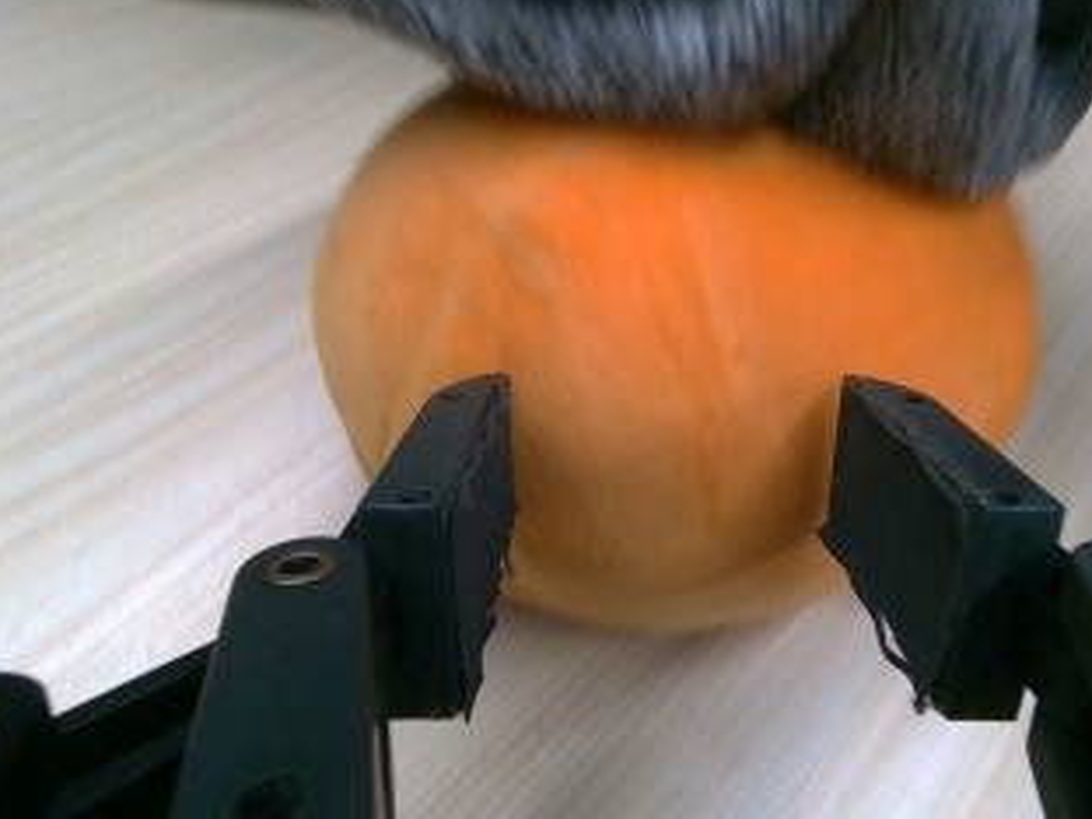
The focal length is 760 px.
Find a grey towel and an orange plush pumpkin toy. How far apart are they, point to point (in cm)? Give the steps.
Grey towel: pixel (929, 75), depth: about 11.9 cm
Orange plush pumpkin toy: pixel (677, 271), depth: about 11.6 cm
Offset in the image plane: about 5.1 cm
Depth offset = 11.9 - 11.6 = 0.3 cm
Total distance = sqrt(offset in the image plane^2 + depth offset^2) = sqrt(5.1^2 + 0.3^2) = 5.1 cm
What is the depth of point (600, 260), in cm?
11.6
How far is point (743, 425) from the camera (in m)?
0.100
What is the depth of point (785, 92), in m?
0.122
